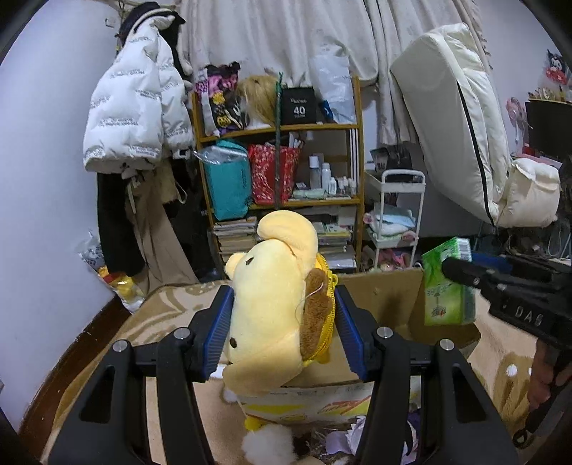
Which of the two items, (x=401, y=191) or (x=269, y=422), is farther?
(x=401, y=191)

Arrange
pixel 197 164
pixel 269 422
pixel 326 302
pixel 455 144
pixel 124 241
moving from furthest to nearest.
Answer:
pixel 197 164 > pixel 124 241 > pixel 455 144 > pixel 269 422 > pixel 326 302

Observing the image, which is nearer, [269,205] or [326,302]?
[326,302]

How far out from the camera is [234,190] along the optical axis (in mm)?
867

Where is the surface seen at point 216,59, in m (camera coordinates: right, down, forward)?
(-0.340, -0.889, 0.827)

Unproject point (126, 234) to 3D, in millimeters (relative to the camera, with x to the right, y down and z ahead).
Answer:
(-654, 4, 753)

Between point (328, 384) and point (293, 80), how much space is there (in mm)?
1055

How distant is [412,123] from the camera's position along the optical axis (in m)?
0.85

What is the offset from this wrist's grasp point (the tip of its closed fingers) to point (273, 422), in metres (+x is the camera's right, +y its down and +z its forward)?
(-0.010, 0.167, 0.040)

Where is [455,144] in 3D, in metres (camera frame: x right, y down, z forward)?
(0.612, -0.316, 0.555)

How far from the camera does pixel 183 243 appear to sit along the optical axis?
102.4 centimetres

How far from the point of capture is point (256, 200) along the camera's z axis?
93.6 centimetres

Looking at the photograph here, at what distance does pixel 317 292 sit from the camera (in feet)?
0.33

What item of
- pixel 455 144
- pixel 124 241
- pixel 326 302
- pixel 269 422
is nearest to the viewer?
pixel 326 302

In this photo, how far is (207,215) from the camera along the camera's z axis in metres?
1.01

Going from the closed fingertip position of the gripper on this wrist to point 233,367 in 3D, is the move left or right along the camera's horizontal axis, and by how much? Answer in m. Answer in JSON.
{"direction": "left", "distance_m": 0.024}

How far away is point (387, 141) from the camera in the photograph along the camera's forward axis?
0.95 meters

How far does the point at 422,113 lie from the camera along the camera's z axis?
705 mm

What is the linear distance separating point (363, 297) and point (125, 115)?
77.7cm

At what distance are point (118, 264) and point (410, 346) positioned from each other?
1027 mm

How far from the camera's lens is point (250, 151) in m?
0.86

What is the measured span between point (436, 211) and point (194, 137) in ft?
4.65

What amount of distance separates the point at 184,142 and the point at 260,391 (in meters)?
0.86

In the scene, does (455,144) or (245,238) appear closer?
(455,144)

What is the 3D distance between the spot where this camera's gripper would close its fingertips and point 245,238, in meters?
0.86

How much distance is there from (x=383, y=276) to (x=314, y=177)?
78.0 centimetres

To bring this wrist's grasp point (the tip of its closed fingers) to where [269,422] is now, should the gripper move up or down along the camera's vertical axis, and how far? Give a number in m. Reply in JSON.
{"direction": "down", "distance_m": 0.164}
